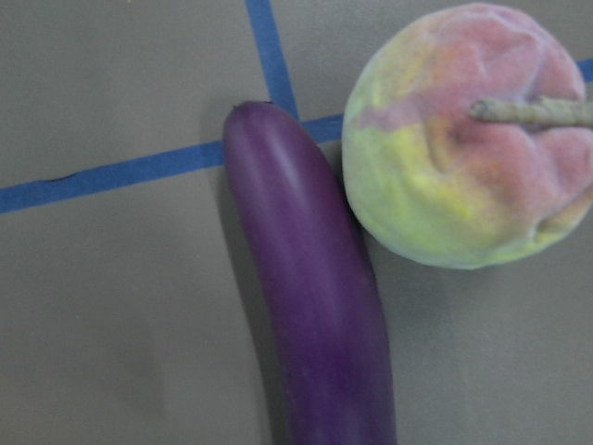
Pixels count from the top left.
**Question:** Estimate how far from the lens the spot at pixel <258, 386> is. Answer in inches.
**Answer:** approximately 7.0 inches

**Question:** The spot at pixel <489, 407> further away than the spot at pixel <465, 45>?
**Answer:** yes

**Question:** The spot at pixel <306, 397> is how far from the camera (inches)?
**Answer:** approximately 5.7 inches

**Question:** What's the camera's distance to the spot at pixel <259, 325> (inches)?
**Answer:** approximately 7.0 inches

